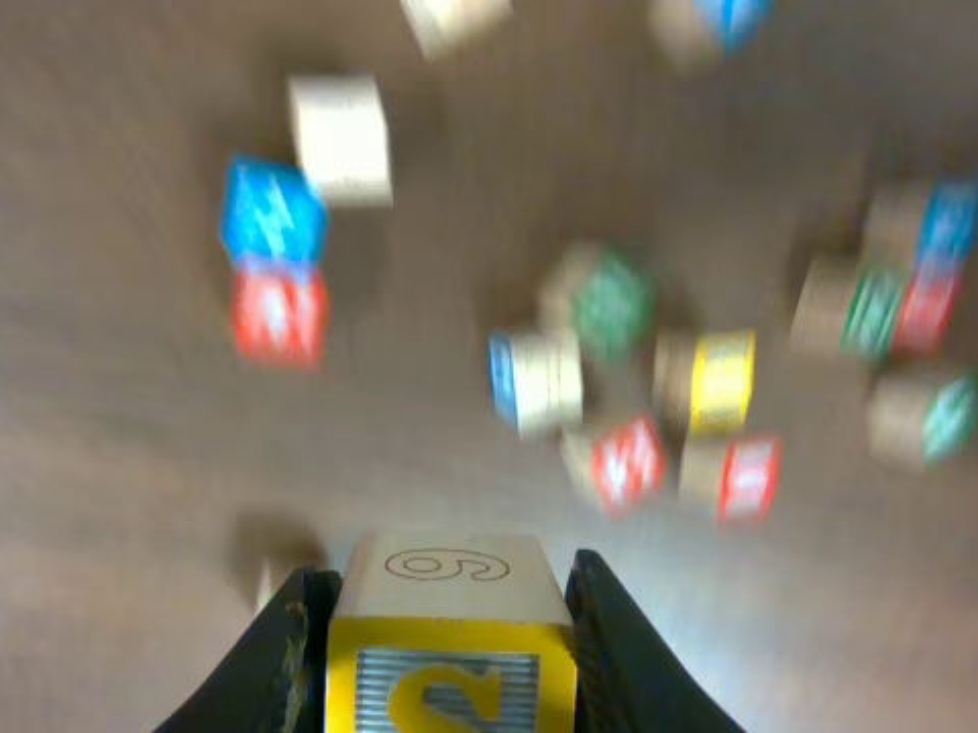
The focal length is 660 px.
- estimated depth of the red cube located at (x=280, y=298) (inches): 9
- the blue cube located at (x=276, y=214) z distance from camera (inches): 9
